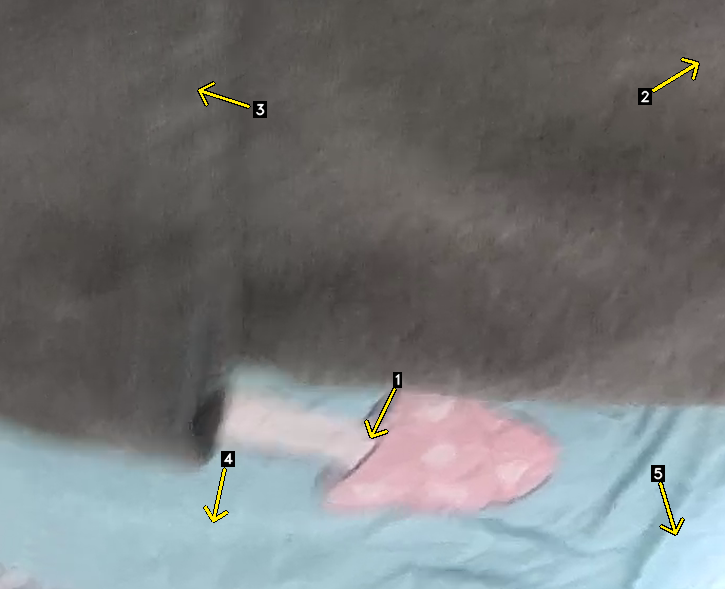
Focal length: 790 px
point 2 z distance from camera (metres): 0.196
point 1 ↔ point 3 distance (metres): 0.163
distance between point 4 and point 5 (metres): 0.241
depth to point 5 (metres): 0.394
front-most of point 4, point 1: point 1
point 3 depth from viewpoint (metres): 0.208
